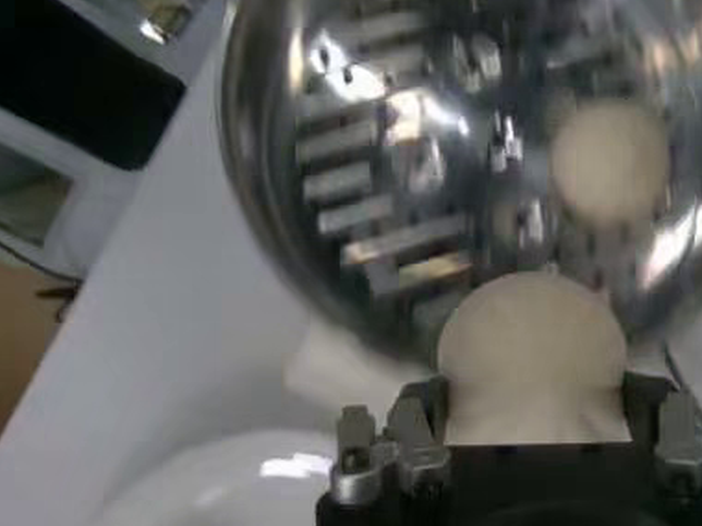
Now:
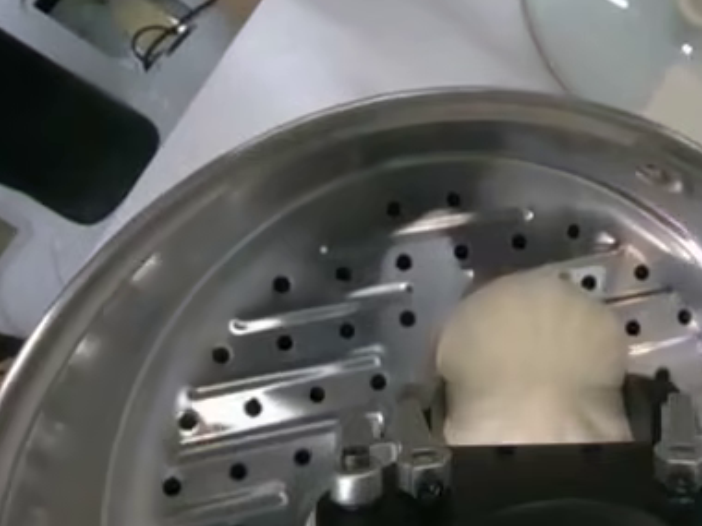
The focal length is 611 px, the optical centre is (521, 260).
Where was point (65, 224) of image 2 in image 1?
[111, 170]
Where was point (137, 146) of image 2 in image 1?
[170, 100]
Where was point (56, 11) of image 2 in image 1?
out of view
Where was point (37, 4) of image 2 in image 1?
out of view
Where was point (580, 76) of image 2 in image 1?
out of view
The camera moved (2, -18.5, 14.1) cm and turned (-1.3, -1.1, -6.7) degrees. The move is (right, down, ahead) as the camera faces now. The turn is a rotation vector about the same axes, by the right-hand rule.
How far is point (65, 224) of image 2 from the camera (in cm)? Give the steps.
In image 1: (111, 170)
Lens distortion: small
Corrected for the turn = (111, 170) rotated by (1.3, 1.1, 6.7) degrees = (140, 111)
Disparity in y = 111 - 224 = -113 px
Pixels from centre = 111 - 260 = -149 px
Depth = (focal length × move down - pixels from centre × move ahead) / disparity = (611 × (-18.5) - (-149) × 14.1) / (-113) = (-11303.5 - (-2100.9)) / (-113) = -9202.6 / (-113) = 81.4 cm
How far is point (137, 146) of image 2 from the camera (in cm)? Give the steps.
In image 1: (170, 100)
Lens distortion: small
Corrected for the turn = (170, 100) rotated by (1.3, 1.1, 6.7) degrees = (205, 48)
Disparity in y = 48 - 146 = -98 px
Pixels from centre = 48 - 260 = -212 px
Depth = (focal length × move down - pixels from centre × move ahead) / disparity = (611 × (-18.5) - (-212) × 14.1) / (-98) = (-11303.5 - (-2989.2)) / (-98) = -8314.3 / (-98) = 84.8 cm
